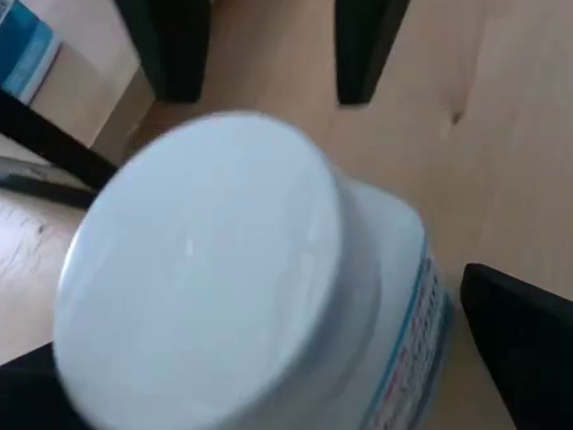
<question>camera to the surface at (38,217) distance pls
Options: 21.3 centimeters | 4.2 centimeters | 12.4 centimeters | 7.2 centimeters</question>
<answer>21.3 centimeters</answer>
<question>Taking 20 centimeters as the threshold, is the surface at (474,69) beyond it from the camera?
Options: Yes | No</question>
<answer>No</answer>
<question>Which sits closer to the camera, the surface at (415,143) or the surface at (142,176), in this frame?
Options: the surface at (415,143) | the surface at (142,176)</question>
<answer>the surface at (142,176)</answer>
<question>Which one is more in the foreground, the surface at (72,103) or the surface at (79,258)?
Options: the surface at (79,258) | the surface at (72,103)</question>
<answer>the surface at (79,258)</answer>
<question>Give the depth of the surface at (429,83) relative to the camera.
Options: 14.8 centimeters | 7.5 centimeters | 20.9 centimeters | 10.5 centimeters</question>
<answer>14.8 centimeters</answer>
<question>How far is the surface at (79,258) from the surface at (474,69)?
Options: 28.7 centimeters | 13.9 centimeters</question>
<answer>13.9 centimeters</answer>
